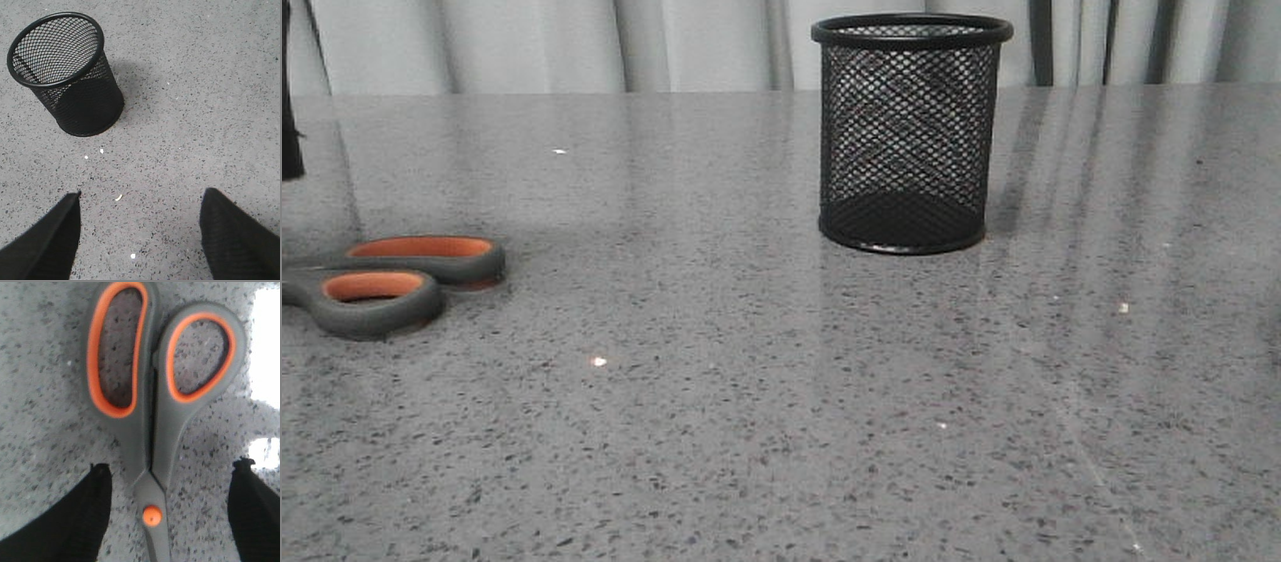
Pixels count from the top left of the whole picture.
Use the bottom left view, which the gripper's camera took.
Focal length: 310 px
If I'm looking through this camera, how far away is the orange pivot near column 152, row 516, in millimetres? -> 162 millimetres
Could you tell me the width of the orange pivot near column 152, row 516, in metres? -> 0.010 metres
